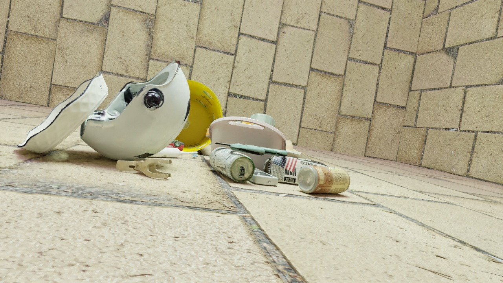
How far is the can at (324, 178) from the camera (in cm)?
78.3
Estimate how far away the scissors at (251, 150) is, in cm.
82.3
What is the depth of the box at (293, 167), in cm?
86.3
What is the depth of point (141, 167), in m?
0.649
